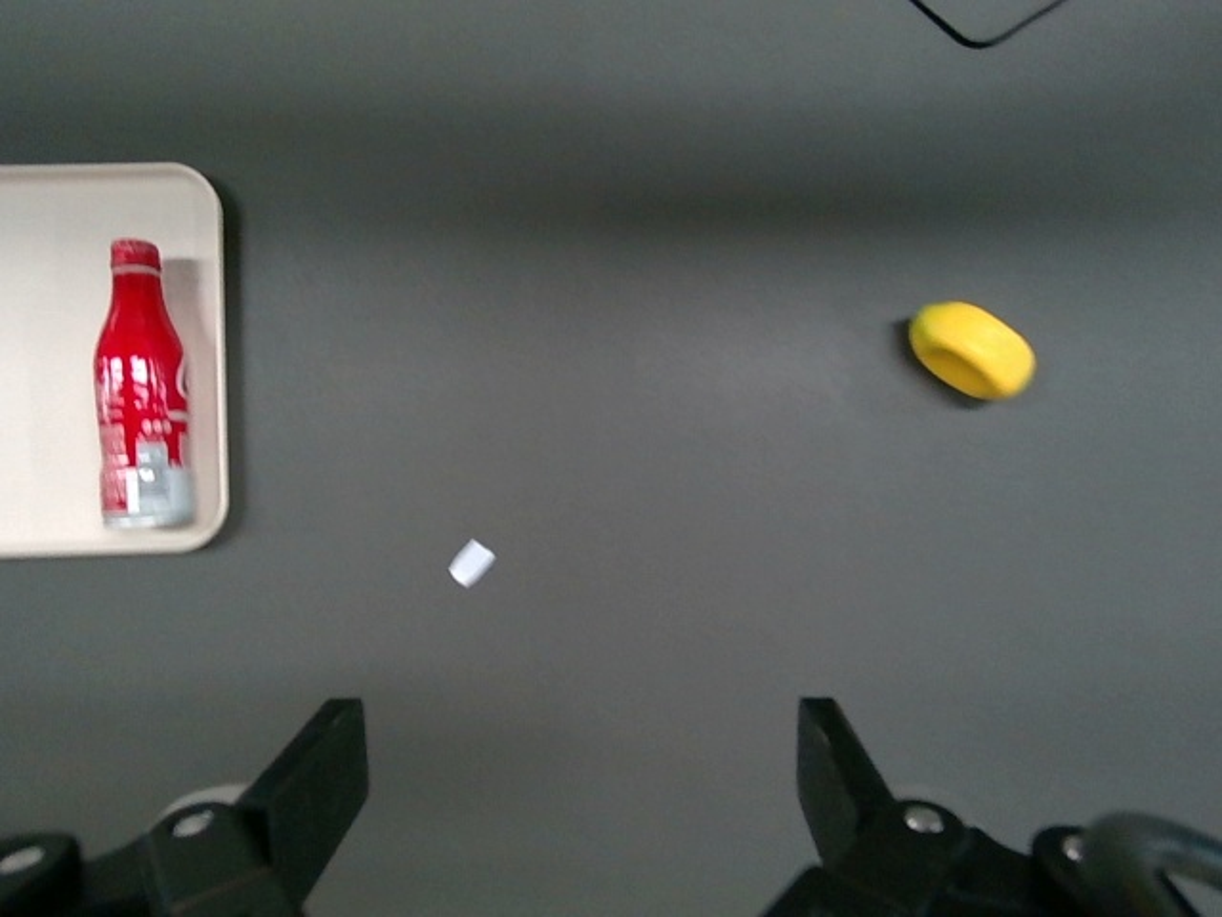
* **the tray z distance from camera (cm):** 52
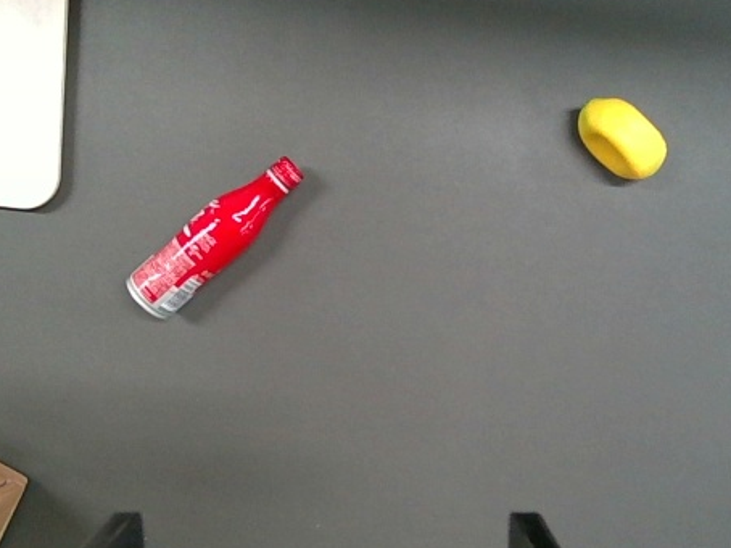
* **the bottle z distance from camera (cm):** 55
